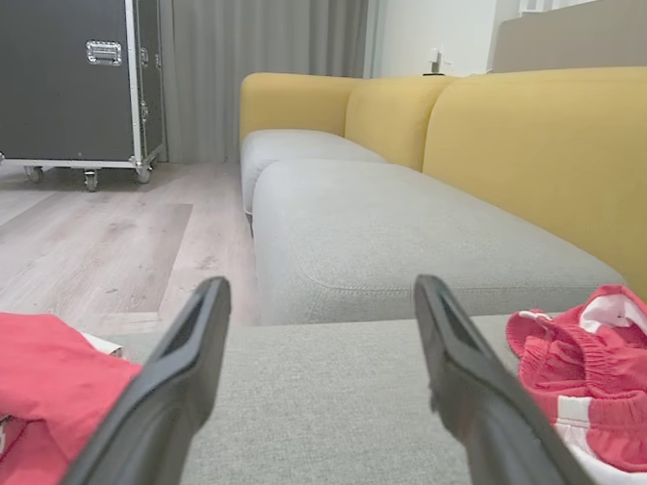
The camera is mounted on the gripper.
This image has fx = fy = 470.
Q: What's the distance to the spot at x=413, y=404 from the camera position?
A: 32.1 cm.
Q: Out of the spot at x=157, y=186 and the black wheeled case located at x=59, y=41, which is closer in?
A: The black wheeled case located at x=59, y=41.
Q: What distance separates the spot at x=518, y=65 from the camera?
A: 168.2 cm.
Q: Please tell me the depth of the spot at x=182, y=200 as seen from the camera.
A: 236.2 cm.
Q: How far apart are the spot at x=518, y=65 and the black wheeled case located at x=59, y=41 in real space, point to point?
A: 200.4 cm.
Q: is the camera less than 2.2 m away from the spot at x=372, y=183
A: Yep.
